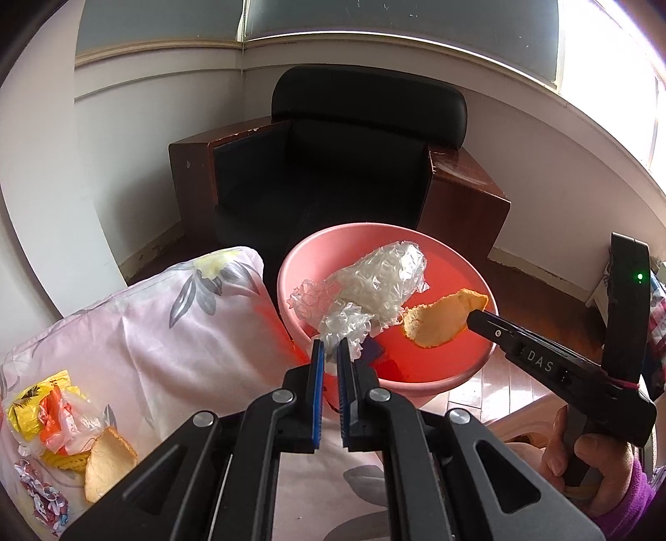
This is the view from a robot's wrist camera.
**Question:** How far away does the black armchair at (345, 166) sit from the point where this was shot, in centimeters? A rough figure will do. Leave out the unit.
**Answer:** 89

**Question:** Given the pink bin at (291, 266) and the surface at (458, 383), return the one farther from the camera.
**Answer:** pink bin at (291, 266)

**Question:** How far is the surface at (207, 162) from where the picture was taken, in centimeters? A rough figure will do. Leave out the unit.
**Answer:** 57

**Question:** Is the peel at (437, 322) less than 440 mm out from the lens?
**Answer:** Yes

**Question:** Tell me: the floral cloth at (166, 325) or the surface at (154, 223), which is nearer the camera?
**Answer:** floral cloth at (166, 325)

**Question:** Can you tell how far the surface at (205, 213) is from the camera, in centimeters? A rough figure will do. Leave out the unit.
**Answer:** 69

